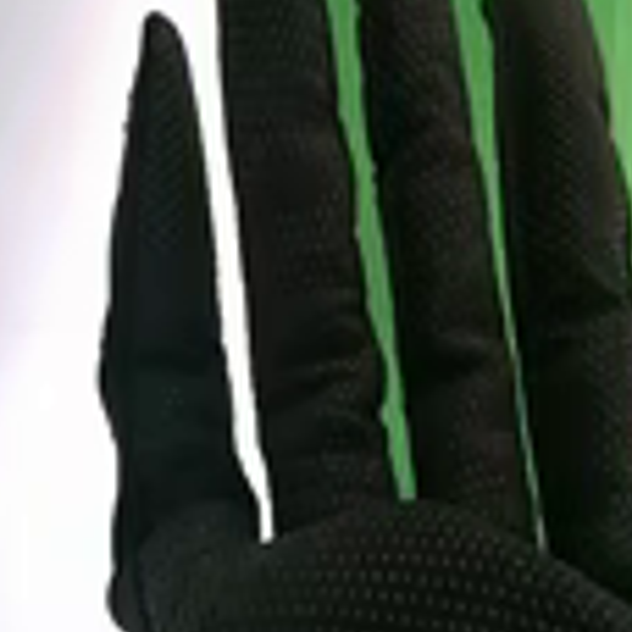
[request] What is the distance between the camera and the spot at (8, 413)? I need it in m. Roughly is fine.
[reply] ~0.22 m
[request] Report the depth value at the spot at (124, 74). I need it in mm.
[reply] ~266 mm
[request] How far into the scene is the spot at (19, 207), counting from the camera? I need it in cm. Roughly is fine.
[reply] ~22 cm
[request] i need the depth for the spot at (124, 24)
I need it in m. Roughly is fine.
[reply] ~0.27 m
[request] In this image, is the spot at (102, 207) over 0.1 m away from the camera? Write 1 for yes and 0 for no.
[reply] 1
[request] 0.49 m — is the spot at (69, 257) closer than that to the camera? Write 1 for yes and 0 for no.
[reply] 1
